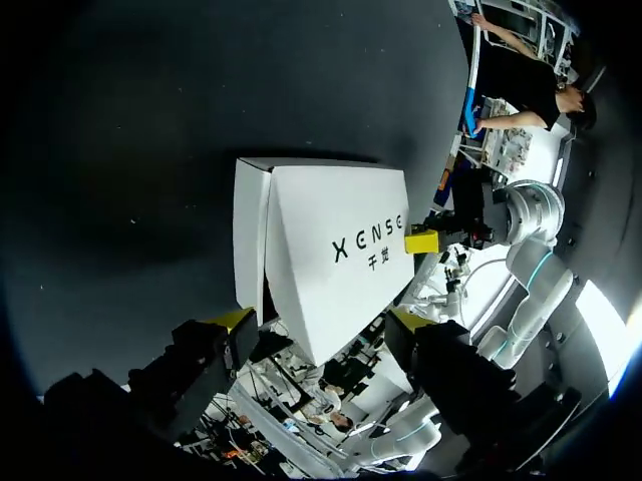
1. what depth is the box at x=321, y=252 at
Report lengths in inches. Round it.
The camera is 5 inches from the box at x=321, y=252.
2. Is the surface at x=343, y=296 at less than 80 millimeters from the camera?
no
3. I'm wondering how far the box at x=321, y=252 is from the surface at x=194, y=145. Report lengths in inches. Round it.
Just about 4 inches.
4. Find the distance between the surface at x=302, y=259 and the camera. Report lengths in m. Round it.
Somewhere near 0.12 meters.
